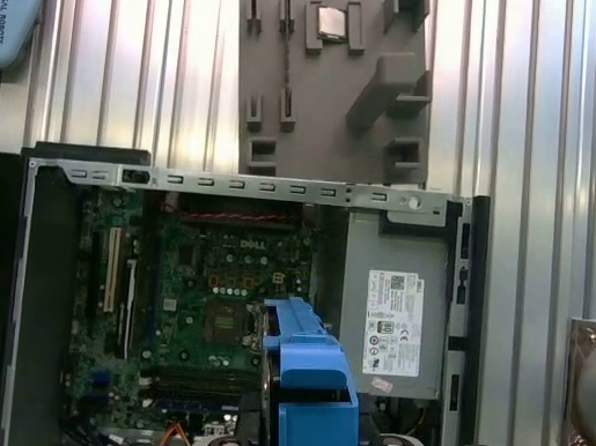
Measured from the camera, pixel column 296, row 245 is 0.487m away.
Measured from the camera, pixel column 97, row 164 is 0.322m away.
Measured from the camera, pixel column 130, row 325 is 0.396m away.
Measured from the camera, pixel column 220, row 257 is 0.479m away.
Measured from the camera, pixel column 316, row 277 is 0.489m away.
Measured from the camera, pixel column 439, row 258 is 0.353m away.
